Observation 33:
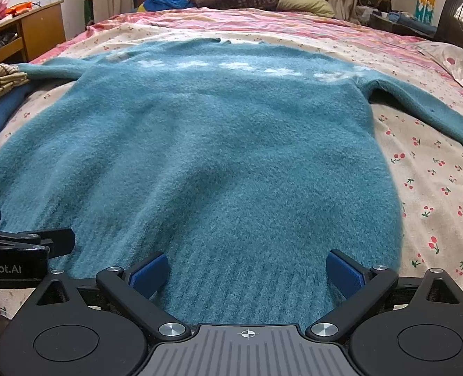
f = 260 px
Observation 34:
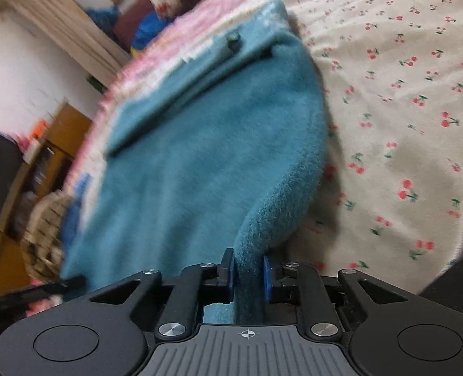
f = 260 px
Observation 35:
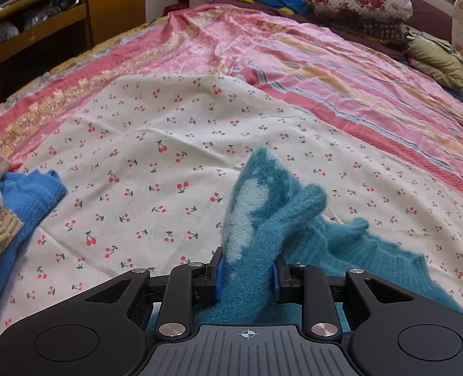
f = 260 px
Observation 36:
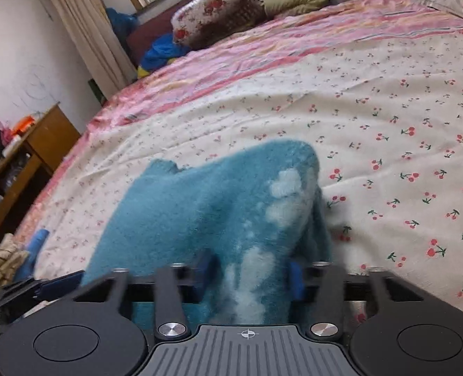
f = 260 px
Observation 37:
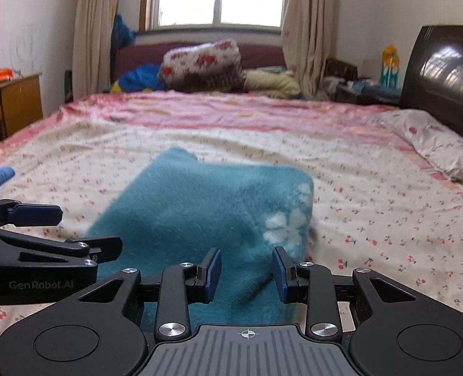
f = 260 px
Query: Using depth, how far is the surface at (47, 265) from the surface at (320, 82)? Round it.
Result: Around 230 cm
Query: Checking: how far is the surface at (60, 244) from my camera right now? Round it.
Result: Around 11 cm
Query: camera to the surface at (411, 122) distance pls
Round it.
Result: Around 81 cm
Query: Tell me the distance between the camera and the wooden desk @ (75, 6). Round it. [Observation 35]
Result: Around 74 cm
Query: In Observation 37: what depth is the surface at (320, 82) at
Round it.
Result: Around 202 cm
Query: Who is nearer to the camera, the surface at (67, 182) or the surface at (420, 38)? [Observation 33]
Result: The surface at (67, 182)
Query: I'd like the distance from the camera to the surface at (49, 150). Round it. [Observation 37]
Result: Around 53 cm
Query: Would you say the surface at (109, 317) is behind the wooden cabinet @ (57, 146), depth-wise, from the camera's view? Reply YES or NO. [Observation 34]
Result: NO
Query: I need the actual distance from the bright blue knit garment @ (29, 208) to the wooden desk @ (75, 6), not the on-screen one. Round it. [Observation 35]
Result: Around 101 cm
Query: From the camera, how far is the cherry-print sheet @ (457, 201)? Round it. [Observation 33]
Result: Around 20 cm
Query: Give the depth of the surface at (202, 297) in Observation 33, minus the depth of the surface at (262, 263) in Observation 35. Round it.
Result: 3 cm
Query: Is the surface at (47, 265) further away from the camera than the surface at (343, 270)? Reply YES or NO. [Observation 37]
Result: NO
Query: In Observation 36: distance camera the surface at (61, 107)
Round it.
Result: Around 185 cm
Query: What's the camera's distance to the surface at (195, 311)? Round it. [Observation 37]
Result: Around 18 cm
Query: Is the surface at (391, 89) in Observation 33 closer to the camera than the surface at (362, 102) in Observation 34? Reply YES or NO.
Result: NO
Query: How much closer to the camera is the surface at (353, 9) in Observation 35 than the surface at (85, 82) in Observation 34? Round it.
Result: 121 cm
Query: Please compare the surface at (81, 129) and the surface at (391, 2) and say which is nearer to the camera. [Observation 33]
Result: The surface at (81, 129)
